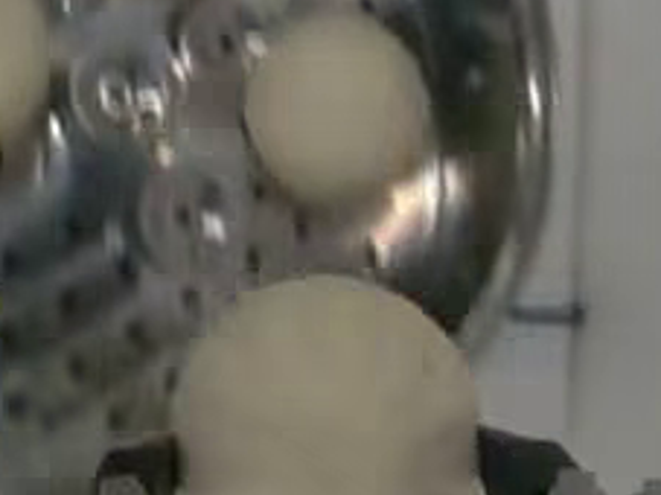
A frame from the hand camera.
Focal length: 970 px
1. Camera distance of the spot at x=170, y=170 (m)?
About 0.359 meters from the camera.
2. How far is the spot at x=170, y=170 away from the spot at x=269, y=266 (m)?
About 0.052 meters apart.
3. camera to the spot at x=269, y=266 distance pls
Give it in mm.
370 millimeters from the camera.
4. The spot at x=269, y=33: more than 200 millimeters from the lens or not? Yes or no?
yes
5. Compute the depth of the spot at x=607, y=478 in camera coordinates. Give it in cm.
It's about 54.8 centimeters away.
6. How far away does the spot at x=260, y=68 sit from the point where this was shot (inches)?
Its depth is about 14.3 inches.
